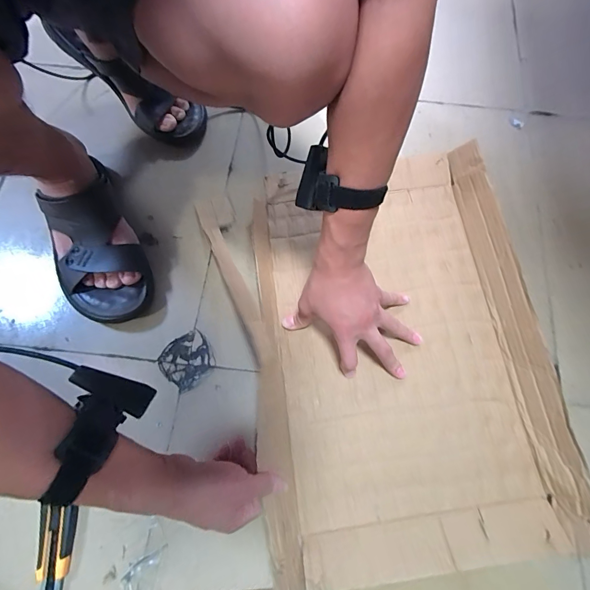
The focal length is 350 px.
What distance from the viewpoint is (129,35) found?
27.3 cm

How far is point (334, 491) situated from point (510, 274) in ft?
1.224

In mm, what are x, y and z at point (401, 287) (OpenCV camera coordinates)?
(158, -11, 500)

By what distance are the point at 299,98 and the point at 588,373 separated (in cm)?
51.6

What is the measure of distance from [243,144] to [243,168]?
0.166ft

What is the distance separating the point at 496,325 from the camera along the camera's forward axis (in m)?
0.480

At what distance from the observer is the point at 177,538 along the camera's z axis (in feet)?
1.353

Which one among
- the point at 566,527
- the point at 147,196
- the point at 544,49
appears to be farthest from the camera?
the point at 544,49

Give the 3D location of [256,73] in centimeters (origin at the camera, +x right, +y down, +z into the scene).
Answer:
(-2.5, -15.0, 23.4)

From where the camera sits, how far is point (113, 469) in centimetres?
29.4

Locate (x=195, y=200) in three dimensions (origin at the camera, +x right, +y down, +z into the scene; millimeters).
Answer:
(-155, -151, 558)

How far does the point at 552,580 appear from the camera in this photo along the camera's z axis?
0.386 m

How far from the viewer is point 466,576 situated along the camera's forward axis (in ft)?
1.293

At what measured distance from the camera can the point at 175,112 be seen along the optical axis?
0.578 metres

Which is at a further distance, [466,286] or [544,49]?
[544,49]

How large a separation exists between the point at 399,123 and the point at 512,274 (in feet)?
1.016

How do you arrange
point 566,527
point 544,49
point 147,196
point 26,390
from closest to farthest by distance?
1. point 26,390
2. point 566,527
3. point 147,196
4. point 544,49

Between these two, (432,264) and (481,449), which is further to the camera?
(432,264)

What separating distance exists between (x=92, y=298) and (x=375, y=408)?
0.408 m

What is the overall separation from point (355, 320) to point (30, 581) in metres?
0.457

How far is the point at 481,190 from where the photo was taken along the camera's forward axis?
1.688ft

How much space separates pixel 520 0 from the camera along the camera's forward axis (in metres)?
0.709

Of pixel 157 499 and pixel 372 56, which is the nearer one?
pixel 372 56
